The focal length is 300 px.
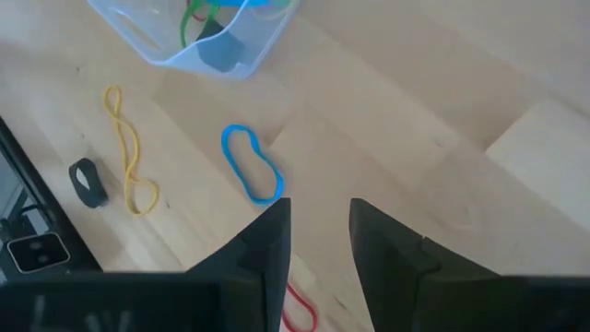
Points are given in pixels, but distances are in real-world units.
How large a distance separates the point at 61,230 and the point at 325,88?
1.103 feet

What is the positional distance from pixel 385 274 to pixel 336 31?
0.623 ft

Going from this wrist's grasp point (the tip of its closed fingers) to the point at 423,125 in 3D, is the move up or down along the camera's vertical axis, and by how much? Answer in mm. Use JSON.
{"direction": "up", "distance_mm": 45}

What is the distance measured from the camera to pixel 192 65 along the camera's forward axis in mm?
190

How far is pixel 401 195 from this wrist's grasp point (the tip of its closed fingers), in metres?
0.110

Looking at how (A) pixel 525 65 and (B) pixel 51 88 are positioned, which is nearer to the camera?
(A) pixel 525 65

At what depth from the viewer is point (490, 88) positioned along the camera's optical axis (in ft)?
0.589

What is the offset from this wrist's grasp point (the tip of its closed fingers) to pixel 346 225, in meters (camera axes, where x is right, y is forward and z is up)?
(0.027, 0.106, -0.024)

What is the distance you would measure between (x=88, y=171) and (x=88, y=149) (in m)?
0.028

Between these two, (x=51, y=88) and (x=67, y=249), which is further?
(x=51, y=88)

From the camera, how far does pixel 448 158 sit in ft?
0.621

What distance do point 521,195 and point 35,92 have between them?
50.5 centimetres

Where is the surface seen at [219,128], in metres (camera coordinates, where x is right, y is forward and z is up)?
(-0.064, 0.258, 0.032)

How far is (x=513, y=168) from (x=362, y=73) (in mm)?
110

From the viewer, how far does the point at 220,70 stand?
21.5cm

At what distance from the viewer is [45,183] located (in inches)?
14.34

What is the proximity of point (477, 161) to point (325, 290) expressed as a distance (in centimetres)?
13.6

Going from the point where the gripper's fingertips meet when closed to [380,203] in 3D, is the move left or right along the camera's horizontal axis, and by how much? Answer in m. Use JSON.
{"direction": "right", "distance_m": 0.049}

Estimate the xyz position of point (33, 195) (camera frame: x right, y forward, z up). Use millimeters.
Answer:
(-319, 363, -37)

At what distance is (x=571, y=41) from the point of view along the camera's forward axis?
16.5cm

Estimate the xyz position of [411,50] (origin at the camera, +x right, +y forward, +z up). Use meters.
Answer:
(0.078, 0.197, 0.076)

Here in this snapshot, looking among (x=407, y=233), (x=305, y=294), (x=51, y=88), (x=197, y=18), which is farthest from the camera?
(x=51, y=88)

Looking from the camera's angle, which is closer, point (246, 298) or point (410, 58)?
point (246, 298)

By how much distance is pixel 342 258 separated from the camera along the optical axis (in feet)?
0.710

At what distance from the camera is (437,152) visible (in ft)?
0.630

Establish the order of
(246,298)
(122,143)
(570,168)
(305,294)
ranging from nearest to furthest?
(246,298)
(570,168)
(305,294)
(122,143)

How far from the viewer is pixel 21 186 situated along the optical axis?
14.66 inches
